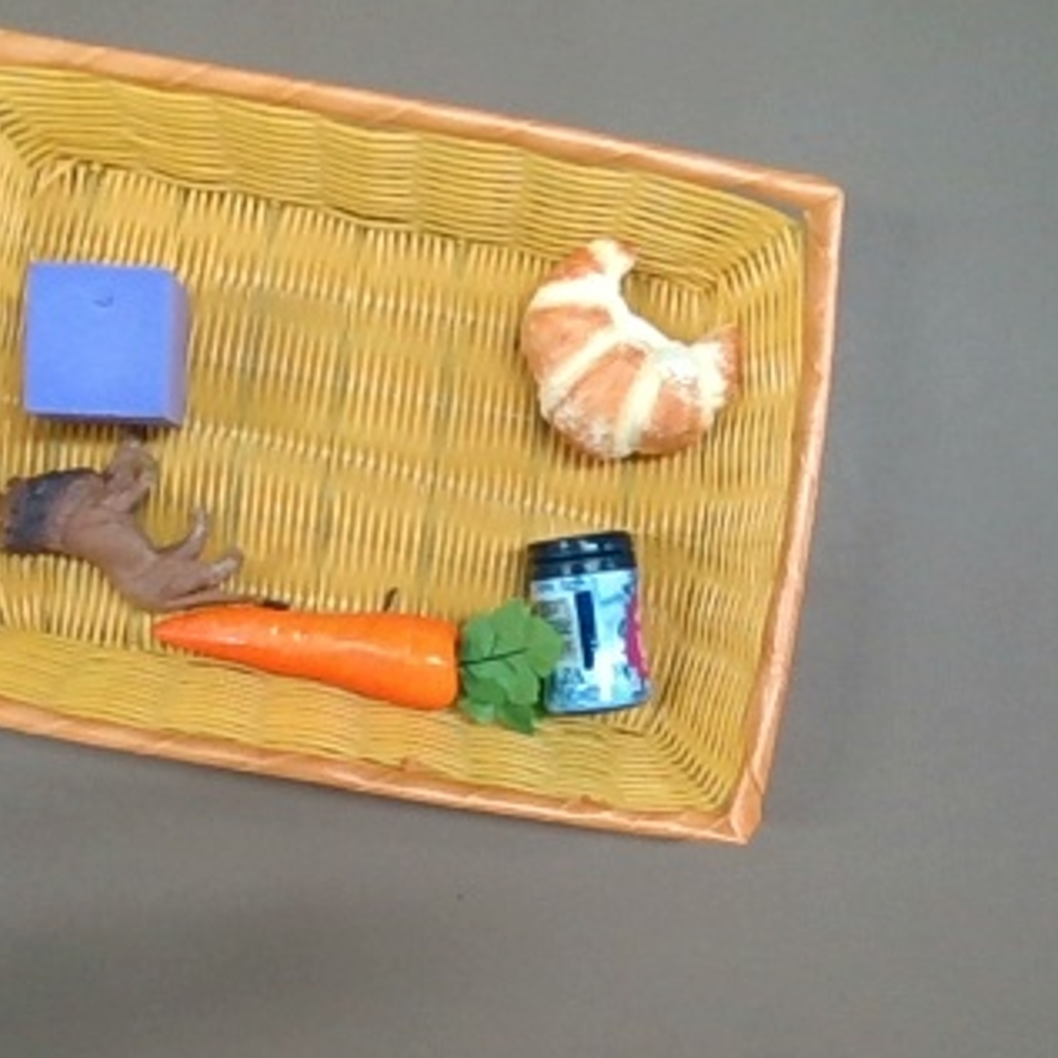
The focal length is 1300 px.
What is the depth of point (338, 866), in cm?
62.0
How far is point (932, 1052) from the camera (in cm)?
63.4
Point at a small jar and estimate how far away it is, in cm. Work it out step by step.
Position in the image: (582, 579)
Opposite edges: (577, 539), (601, 708)
Apparent span = sqrt((601 - 577)^2 + (708 - 539)^2) = 171 px
Physical span: about 7.6 cm
Depth = focal length * physical span / apparent span = 1300 * 7.6 / 171 = 57.8 cm
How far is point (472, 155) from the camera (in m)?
0.55
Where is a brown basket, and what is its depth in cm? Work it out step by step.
Position in the image: (362, 241)
Opposite edges: (282, 774), (397, 102)
Apparent span = sqrt((397 - 282)^2 + (774 - 102)^2) = 682 px
Physical span: about 28.5 cm
Depth = focal length * physical span / apparent span = 1300 * 28.5 / 682 = 54.3 cm
